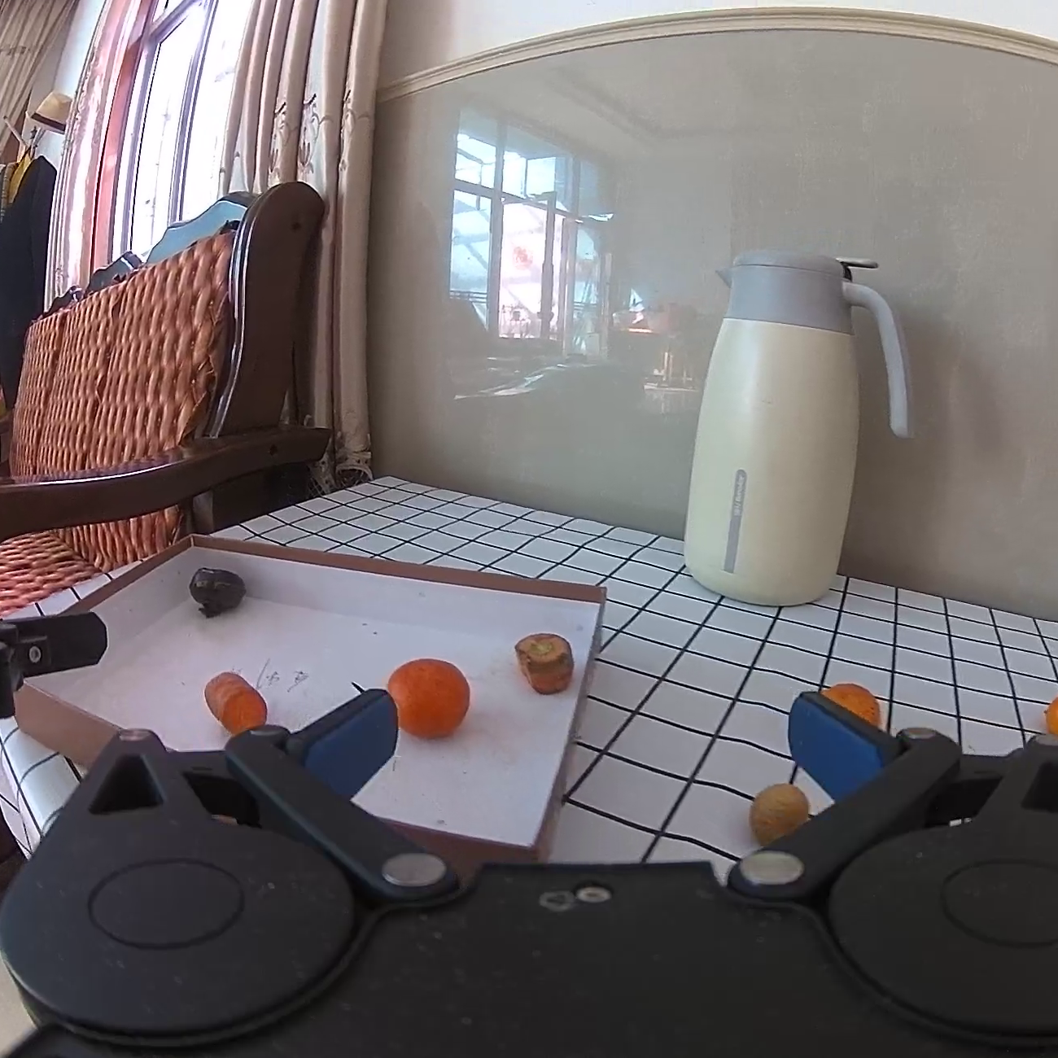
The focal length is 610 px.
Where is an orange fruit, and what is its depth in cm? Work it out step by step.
Location: (430, 692)
Opposite edges: (419, 659), (443, 736)
Apparent size = √((443 − 419)² + (736 − 659)²) = 81 px
Real size ≈ 4.0 cm
Depth = focal length × real size ÷ apparent size = 610 × 4.0 ÷ 81 = 30.1 cm
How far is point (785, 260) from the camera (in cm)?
38.6
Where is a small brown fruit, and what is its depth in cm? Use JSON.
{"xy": [779, 810], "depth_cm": 23.0}
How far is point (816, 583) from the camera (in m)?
0.461
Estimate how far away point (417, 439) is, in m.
0.765
